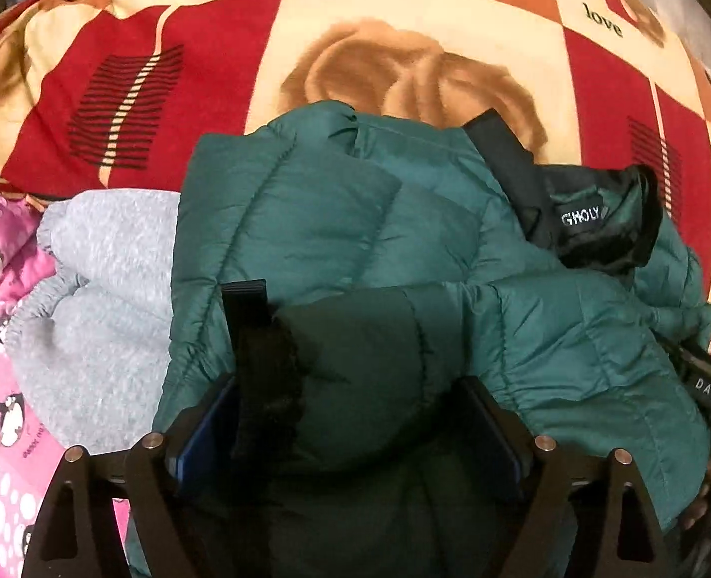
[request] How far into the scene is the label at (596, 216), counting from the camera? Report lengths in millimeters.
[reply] 162
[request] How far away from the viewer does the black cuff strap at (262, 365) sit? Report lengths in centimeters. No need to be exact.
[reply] 9
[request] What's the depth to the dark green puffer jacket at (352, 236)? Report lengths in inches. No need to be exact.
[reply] 5
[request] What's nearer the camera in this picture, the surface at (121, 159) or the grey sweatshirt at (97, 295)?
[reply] grey sweatshirt at (97, 295)
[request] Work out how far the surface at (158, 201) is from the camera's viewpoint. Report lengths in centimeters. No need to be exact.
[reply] 18
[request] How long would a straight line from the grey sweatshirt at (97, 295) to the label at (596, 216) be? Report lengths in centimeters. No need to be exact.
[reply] 35
